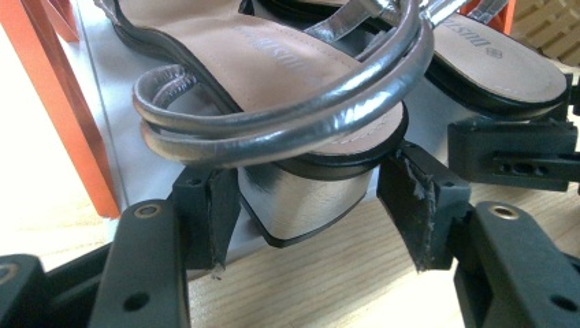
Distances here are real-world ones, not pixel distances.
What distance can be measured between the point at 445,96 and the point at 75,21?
19.8 centimetres

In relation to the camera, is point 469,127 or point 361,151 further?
point 469,127

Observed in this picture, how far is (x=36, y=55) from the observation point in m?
0.09

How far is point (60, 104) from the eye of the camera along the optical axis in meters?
0.09

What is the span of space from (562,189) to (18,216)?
0.681ft

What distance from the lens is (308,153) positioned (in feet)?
0.22

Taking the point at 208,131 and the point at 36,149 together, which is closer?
the point at 208,131

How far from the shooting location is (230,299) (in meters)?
0.11

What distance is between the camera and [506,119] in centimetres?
10.9

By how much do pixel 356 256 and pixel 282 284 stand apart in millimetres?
36

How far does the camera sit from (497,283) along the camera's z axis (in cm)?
5.5

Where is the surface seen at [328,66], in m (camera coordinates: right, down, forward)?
(0.012, -0.029, 0.088)

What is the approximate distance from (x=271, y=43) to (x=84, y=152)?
74 millimetres

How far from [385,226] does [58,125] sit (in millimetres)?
137

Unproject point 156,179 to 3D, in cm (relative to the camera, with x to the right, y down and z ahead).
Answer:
(-5.6, 0.7, 12.5)

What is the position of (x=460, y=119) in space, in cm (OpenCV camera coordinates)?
(6.9, -1.8, 11.9)

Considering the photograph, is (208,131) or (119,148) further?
(119,148)

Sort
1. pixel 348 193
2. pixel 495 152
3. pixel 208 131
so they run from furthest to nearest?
1. pixel 495 152
2. pixel 348 193
3. pixel 208 131

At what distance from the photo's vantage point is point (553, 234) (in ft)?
0.51

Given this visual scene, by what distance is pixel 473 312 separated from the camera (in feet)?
0.21

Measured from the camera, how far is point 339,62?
8.9 centimetres

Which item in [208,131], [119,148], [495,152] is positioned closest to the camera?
[208,131]
